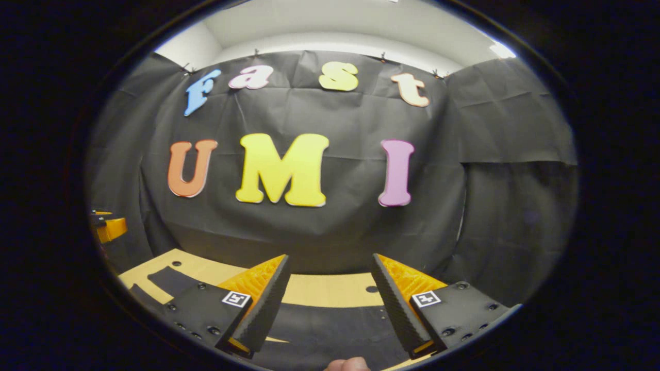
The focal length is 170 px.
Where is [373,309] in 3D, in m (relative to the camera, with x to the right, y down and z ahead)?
(0.132, 0.428, 0.376)

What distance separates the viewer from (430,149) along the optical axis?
26.86 inches

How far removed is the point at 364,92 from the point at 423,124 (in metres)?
0.348

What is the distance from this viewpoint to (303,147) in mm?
611

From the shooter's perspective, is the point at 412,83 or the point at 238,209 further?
the point at 412,83

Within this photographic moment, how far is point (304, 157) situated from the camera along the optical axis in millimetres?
610

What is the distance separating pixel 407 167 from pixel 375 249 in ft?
1.383

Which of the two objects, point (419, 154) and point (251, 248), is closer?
point (251, 248)

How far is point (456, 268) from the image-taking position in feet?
2.011

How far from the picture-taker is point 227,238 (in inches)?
22.14

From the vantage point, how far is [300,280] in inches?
22.83

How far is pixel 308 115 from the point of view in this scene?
630 mm

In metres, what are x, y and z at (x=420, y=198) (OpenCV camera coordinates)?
(0.405, 0.043, 0.672)

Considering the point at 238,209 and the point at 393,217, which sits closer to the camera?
the point at 238,209

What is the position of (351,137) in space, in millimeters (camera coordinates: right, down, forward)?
(84, -240, 640)

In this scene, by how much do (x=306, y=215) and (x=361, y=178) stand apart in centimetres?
26.3

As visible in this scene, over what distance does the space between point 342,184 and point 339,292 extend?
46.9cm

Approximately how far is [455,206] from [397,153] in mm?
447

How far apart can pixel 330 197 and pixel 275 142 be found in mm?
324

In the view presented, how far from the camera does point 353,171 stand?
62.8 cm

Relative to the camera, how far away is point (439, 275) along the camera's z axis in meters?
0.669
